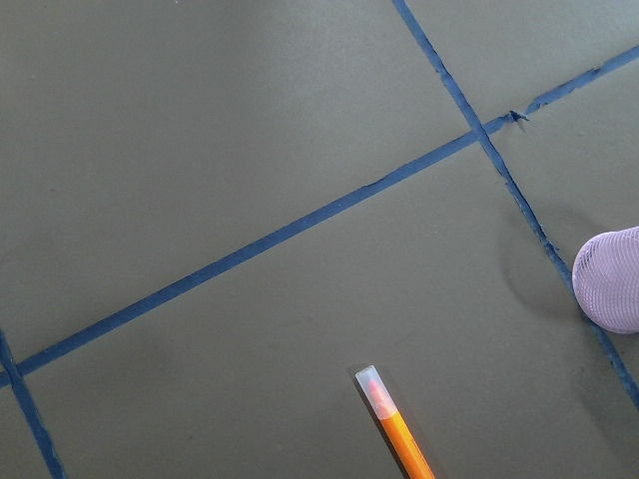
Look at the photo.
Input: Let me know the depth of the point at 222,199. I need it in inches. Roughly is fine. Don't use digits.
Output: fourteen inches
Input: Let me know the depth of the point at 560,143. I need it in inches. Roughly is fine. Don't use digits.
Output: fifteen inches
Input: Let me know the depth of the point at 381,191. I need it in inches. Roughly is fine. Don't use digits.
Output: fifteen inches
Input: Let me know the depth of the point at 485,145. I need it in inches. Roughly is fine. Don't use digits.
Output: fifteen inches
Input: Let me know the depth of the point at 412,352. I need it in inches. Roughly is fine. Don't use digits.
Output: fourteen inches
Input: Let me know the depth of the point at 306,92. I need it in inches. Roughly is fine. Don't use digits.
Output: fifteen inches
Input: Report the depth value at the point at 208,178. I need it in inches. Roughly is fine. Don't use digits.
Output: fourteen inches
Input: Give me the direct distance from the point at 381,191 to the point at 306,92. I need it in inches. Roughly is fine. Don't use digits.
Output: four inches
